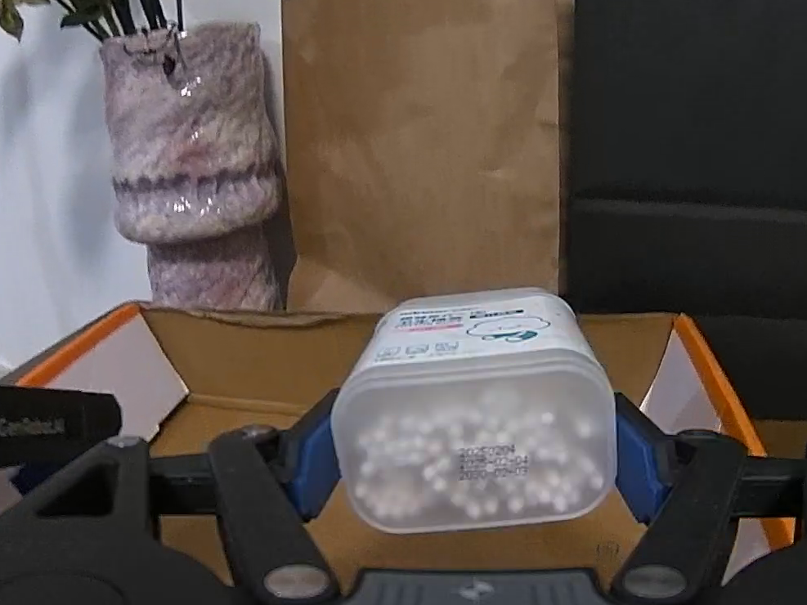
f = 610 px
[request] Across the image, toward the tub at [477, 422], which way does the box at [231, 389] need to go? Left or right?
[reply] Right
[request] From the camera's point of view, does the tub at [477, 422] need to move closer or farther to get to the box at [231, 389]?
[reply] Farther
[request] Given a 3 cm finger opening, is the tub at [477, 422] too wide?
[reply] Yep
